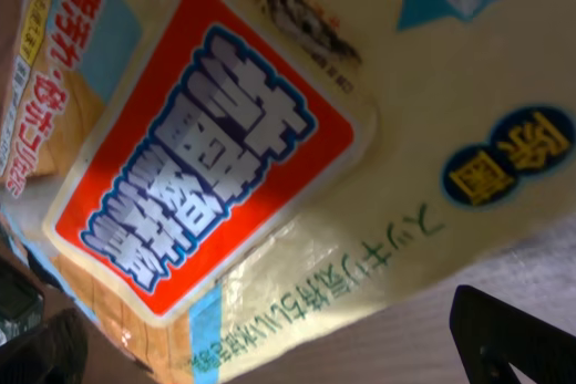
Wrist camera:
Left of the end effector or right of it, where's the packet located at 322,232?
Right

